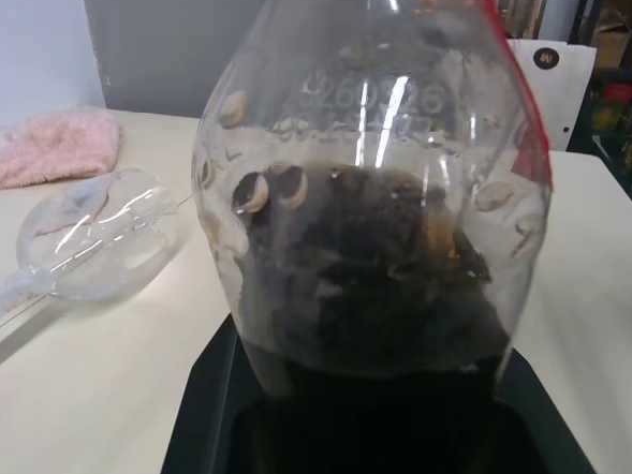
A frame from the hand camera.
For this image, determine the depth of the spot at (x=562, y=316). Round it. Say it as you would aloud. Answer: twenty-seven centimetres
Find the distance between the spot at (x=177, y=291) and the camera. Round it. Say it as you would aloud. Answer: twenty-eight centimetres
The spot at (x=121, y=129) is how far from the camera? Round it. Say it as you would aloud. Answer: sixty-two centimetres
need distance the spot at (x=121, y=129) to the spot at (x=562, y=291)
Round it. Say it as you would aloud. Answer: sixty centimetres
